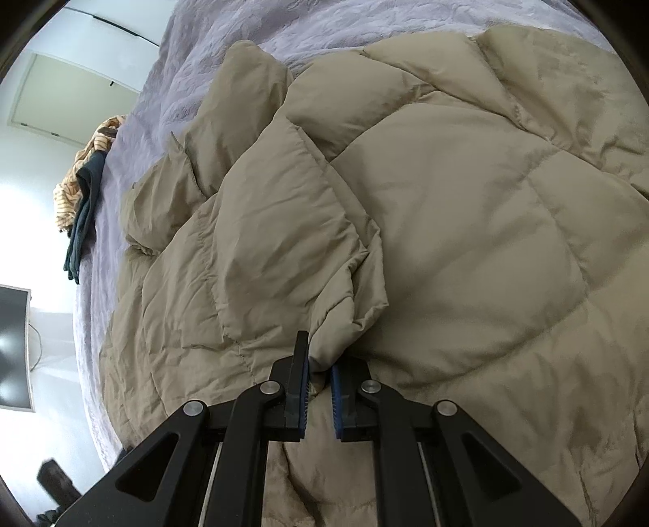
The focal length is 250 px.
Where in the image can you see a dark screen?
[14, 348]

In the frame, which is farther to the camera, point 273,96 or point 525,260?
point 273,96

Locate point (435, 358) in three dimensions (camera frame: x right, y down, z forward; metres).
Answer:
(0.044, 0.032, 0.083)

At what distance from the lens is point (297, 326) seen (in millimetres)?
113

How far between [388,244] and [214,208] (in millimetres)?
122

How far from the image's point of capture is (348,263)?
0.326 feet

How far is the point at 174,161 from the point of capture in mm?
169

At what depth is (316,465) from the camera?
0.10 m

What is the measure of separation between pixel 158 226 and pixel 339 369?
0.19 meters

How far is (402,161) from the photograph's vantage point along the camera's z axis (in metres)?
0.10

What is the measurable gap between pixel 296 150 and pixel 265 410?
4.51 inches

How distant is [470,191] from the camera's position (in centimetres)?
8.3

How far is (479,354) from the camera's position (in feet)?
0.24

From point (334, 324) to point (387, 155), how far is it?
0.265ft

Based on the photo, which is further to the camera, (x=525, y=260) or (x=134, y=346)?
(x=134, y=346)

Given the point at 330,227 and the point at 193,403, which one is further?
the point at 330,227

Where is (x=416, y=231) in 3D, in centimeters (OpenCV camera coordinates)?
(4.0, -1.8, 9.5)

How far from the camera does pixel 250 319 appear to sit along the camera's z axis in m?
0.12

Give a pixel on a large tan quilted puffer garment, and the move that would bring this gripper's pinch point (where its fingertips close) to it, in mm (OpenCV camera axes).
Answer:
(446, 226), offset (49, -55, -41)

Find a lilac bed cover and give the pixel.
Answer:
[211,48]
